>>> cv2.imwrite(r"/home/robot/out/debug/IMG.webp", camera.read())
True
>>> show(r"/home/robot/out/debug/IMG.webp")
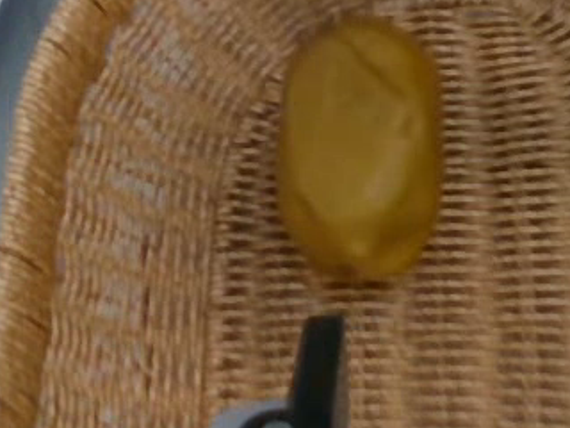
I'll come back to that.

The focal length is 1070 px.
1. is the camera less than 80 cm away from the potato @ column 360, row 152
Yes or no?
yes
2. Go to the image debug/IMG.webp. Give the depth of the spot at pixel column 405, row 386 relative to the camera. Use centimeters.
Close to 35.9 cm.
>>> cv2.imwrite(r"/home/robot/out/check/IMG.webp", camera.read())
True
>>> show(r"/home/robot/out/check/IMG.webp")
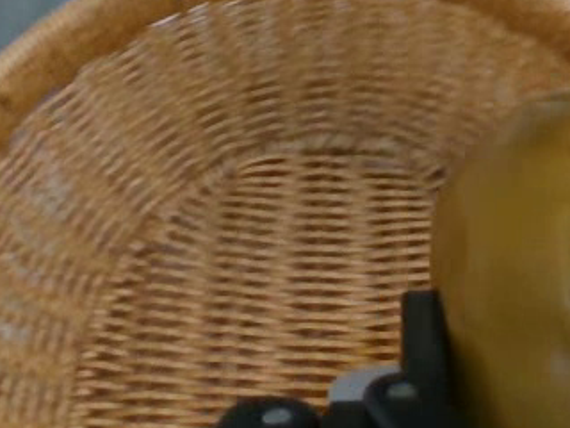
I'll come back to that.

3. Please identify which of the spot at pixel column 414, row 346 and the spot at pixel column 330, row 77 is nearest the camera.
The spot at pixel column 414, row 346 is nearer the lens.
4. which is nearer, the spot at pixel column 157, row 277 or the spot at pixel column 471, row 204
The spot at pixel column 471, row 204 is nearer.
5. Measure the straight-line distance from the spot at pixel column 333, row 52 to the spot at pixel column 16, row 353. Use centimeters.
I'd say 15.2 cm.
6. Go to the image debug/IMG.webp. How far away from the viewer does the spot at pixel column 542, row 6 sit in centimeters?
Roughly 39.0 cm from the viewpoint.
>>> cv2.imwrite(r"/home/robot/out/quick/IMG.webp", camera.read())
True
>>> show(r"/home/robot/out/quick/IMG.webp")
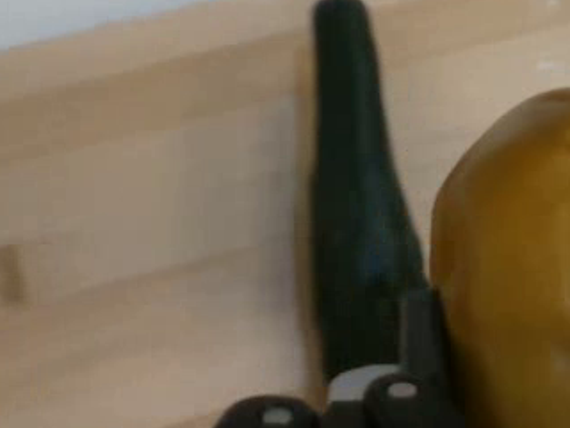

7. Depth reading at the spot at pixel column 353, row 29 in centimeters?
Somewhere near 33.6 cm.
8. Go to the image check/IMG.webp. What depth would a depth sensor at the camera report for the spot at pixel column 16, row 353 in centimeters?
Depth: 37.6 cm.
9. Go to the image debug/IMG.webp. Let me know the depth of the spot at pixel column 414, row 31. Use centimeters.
Looks like 40.1 cm.
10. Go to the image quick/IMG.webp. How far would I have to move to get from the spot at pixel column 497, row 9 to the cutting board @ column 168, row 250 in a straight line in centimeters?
The distance is about 14.1 cm.
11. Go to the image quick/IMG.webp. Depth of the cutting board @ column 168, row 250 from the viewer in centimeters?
Depth: 34.7 cm.
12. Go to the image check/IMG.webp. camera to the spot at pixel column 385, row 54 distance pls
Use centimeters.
Approximately 39.0 cm.
